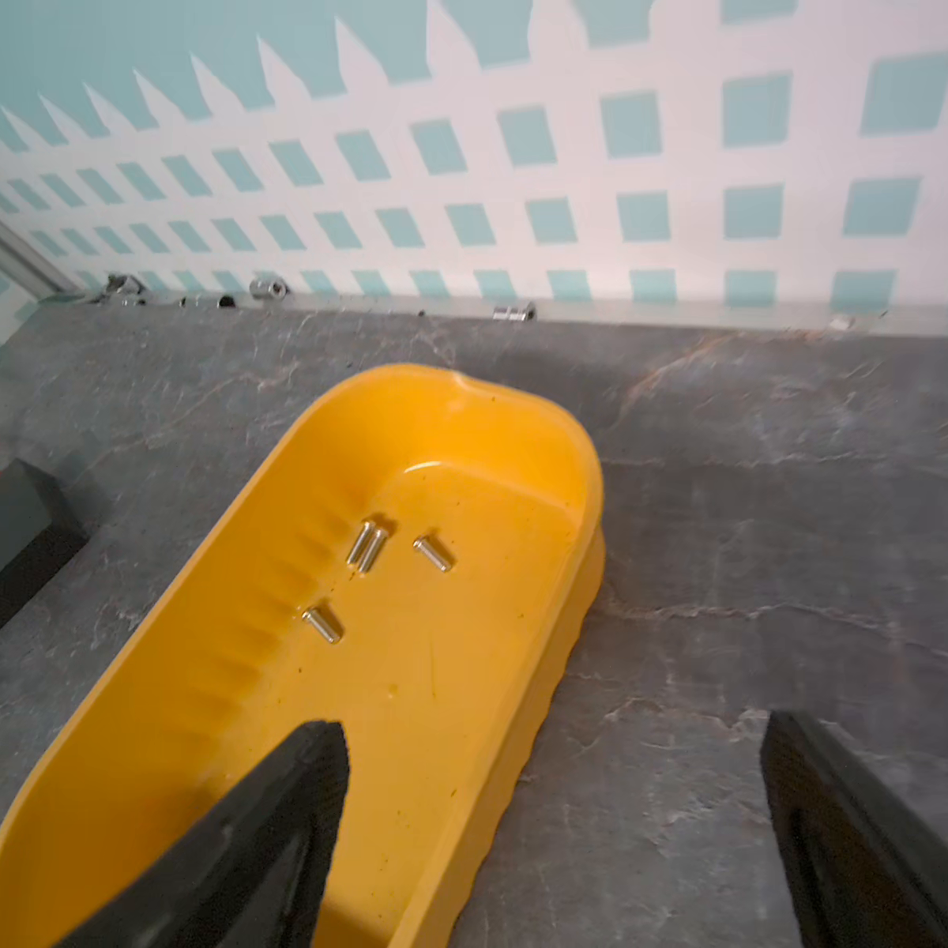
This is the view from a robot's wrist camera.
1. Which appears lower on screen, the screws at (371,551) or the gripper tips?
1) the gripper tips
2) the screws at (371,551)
1) the gripper tips
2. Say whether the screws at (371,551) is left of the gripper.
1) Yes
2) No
1) Yes
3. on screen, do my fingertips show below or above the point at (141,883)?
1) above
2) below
1) above
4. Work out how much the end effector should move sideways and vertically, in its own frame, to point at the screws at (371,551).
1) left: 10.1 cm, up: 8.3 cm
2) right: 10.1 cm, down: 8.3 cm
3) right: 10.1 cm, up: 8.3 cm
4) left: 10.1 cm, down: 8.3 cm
4) left: 10.1 cm, down: 8.3 cm
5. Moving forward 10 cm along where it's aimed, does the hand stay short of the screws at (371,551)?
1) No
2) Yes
2) Yes
